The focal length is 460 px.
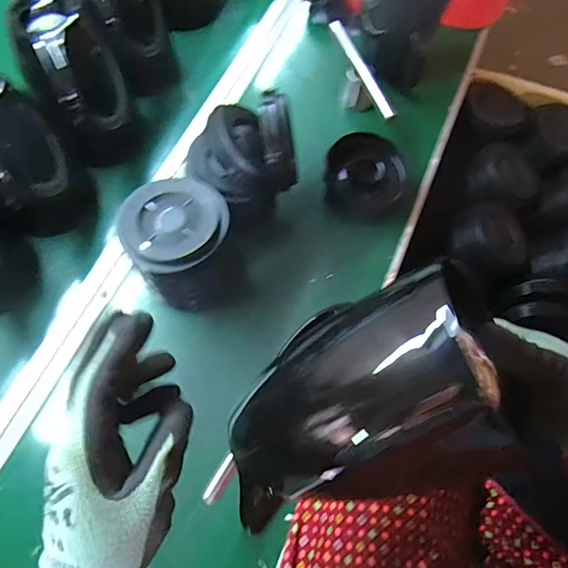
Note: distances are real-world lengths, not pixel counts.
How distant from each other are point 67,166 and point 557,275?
0.735 meters

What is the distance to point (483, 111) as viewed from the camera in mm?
781

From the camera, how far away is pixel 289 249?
0.648 m

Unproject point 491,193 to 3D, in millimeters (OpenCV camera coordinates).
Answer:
(348, -151, 747)

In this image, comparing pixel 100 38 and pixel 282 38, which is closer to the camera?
pixel 100 38

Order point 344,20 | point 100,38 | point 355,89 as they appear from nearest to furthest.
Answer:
point 100,38 < point 355,89 < point 344,20

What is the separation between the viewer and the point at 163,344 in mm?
598

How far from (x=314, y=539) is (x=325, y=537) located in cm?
1.7

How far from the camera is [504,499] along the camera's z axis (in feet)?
1.438

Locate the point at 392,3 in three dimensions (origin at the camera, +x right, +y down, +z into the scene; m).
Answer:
(0.168, -0.433, 0.702)

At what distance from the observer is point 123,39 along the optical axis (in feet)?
2.124

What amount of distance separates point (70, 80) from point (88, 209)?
0.179 metres

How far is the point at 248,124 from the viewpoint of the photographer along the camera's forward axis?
0.582m

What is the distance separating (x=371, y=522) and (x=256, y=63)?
73.1 cm

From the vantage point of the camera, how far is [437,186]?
72.7 centimetres

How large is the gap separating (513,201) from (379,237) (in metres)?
0.278

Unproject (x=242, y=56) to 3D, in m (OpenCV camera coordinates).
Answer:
(-0.072, -0.398, 0.810)

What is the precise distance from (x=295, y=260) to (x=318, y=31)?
45.9 centimetres

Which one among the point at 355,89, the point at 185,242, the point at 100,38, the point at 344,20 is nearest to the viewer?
the point at 185,242

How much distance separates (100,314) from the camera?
615 millimetres

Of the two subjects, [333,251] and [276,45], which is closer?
[333,251]

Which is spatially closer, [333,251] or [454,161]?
[333,251]

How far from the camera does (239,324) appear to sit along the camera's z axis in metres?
0.616
